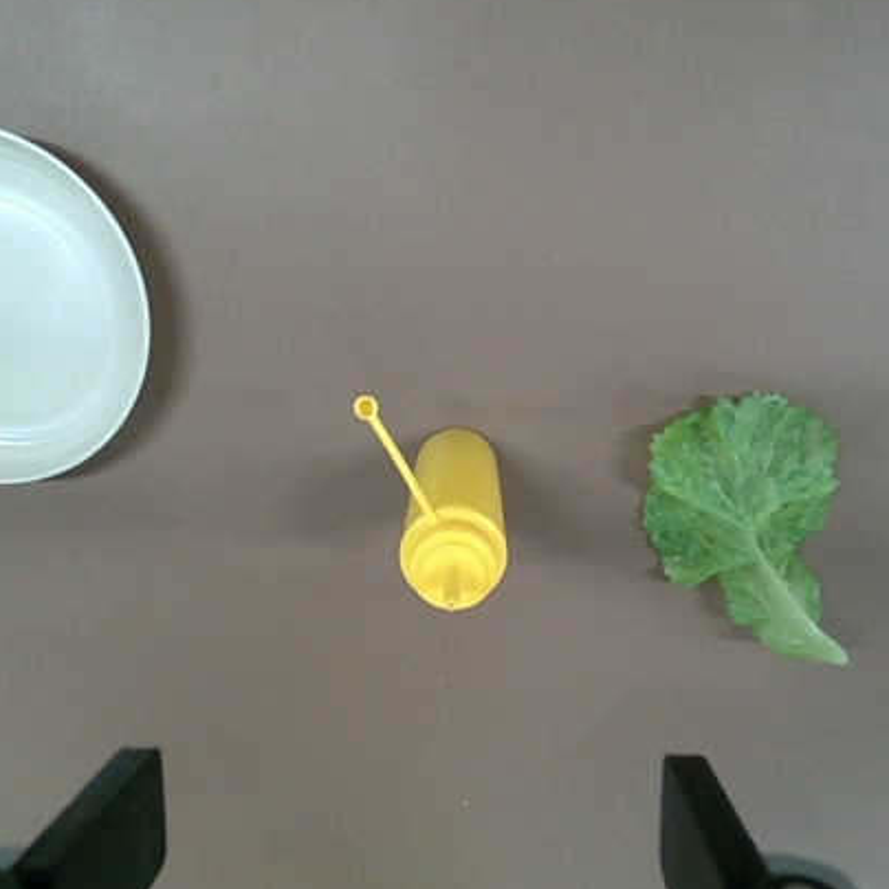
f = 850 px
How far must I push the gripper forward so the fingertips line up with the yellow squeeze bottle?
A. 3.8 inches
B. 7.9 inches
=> B. 7.9 inches
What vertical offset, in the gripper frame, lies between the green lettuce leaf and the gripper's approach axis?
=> 0.7 inches up
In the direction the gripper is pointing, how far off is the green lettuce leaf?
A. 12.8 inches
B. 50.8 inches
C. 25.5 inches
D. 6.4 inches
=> A. 12.8 inches
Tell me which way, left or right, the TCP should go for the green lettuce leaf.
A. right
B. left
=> A. right
